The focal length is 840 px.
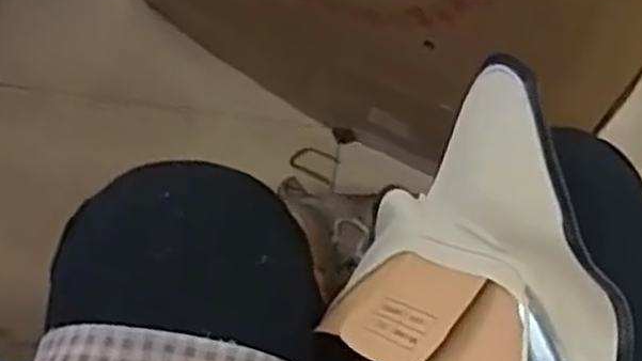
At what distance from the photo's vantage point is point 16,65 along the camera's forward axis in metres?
1.185

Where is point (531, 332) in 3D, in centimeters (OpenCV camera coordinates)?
(9.5, 6.9, 37.1)

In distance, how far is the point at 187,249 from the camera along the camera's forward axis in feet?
1.319

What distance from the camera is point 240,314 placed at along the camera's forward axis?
39.9 cm

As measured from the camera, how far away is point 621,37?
62.7cm

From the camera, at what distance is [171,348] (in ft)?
1.265

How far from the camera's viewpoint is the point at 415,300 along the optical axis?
41.4cm

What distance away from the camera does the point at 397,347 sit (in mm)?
395

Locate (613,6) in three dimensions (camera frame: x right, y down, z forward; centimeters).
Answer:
(21.4, -12.7, 59.6)

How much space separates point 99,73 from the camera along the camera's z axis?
1.216 meters

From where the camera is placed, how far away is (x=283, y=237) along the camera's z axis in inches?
17.79

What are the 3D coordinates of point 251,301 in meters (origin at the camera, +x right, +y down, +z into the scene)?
(-0.032, 0.058, 0.405)
